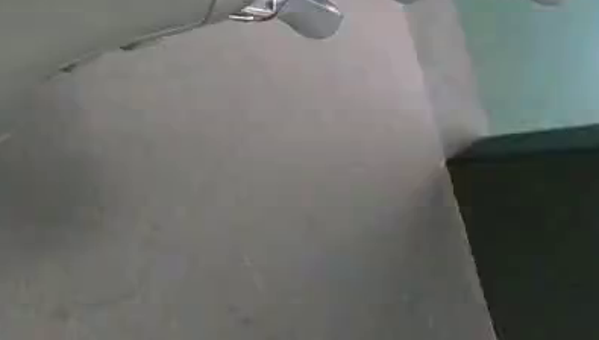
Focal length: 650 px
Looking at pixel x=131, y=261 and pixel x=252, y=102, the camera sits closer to pixel x=131, y=261.
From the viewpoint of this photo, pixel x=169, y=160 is 8.8 in away.
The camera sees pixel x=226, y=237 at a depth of 9.3 in.
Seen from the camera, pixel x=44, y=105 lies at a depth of 7.9 in.
